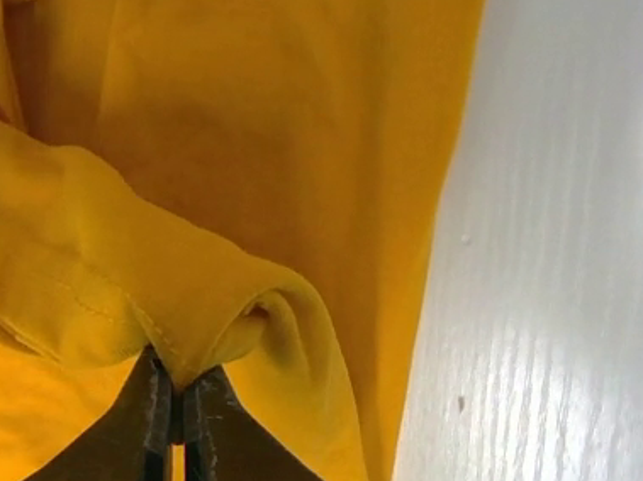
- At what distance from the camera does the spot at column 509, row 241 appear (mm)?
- Around 201 millimeters.
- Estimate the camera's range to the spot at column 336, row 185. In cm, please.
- That's 20.8 centimeters.
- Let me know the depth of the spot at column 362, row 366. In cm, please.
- 22.1 centimeters or so.
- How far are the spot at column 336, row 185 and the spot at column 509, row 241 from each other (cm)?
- roughly 4.7 centimeters
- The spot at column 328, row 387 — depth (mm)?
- Close to 193 millimeters.
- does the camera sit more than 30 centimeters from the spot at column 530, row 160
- No
